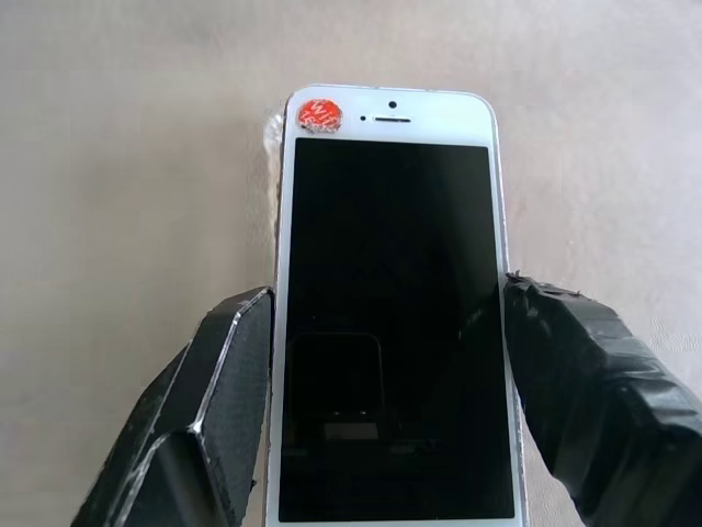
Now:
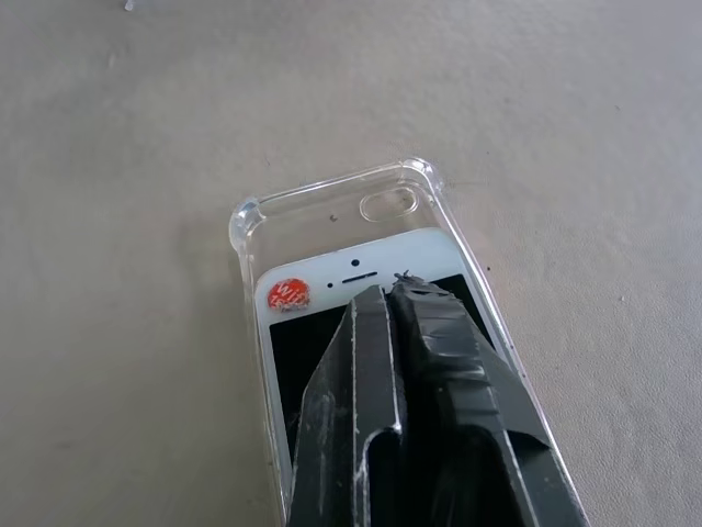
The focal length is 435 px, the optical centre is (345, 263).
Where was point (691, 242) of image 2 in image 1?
[612, 229]
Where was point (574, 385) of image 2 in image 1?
hidden
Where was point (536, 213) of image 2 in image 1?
[509, 186]
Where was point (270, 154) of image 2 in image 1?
hidden
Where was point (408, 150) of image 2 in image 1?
hidden
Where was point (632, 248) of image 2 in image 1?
[570, 225]
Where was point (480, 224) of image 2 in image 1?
hidden
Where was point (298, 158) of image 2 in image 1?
hidden
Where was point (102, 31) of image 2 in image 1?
out of view
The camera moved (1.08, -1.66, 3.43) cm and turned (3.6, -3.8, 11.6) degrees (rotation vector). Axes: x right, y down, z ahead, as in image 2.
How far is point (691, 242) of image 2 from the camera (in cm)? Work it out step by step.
Same point in image 1: (612, 229)
Lens distortion: small
Corrected for the turn = (612, 229) rotated by (-3.6, 3.8, -11.6) degrees = (641, 197)
Shift in x = 641 - 691 = -50 px
Pixels from centre = 641 - 345 = 296 px
Depth = (focal length * move right - pixels from centre * move ahead) / shift = (435 * 1.08 - 296 * 3.43) / (-50) = (469.8 - 1015.28) / (-50) = -545.48 / (-50) = 10.9 cm
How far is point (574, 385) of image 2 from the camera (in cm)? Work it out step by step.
Same point in image 1: hidden, so can't triangulate
Estimated depth ~ 9.7 cm
